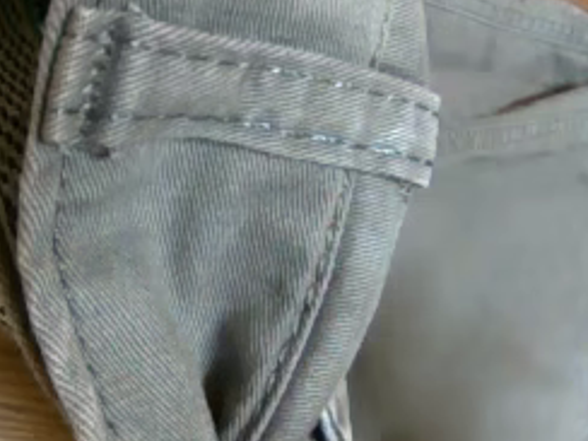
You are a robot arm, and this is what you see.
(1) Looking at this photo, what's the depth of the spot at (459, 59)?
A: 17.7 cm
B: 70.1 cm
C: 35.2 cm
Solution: C: 35.2 cm
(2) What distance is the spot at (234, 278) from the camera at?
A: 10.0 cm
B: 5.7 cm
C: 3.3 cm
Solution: A: 10.0 cm
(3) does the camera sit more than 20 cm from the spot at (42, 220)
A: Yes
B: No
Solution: B: No
